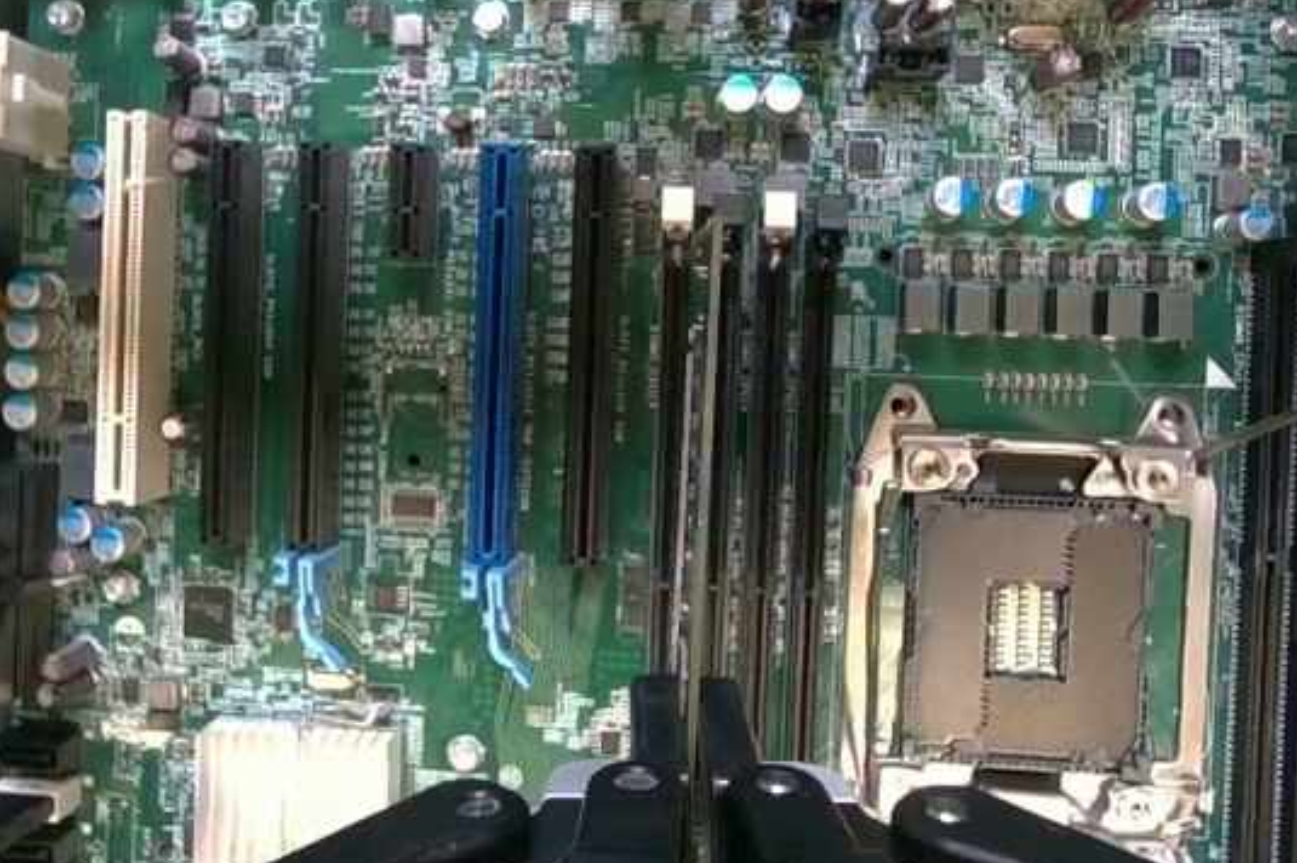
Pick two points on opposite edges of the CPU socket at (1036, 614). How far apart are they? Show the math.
Actual size ≈ 7.8 cm
Edge pixels: (846, 606), (1215, 622)
Size in the image = √((1215 - 846)² + (622 - 606)²) = 369 px
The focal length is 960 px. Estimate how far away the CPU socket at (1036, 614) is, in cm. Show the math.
Depth = focal length × actual size / size in the image = 960 × 7.8 / 369 = 20.3 cm
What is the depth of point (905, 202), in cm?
20.7
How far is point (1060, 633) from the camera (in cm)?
20.4
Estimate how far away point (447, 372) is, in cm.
21.6
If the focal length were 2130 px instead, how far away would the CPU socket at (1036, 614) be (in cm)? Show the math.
Depth = focal length × actual size / size in the image = 2130 × 7.8 / 369 = 45.0 cm
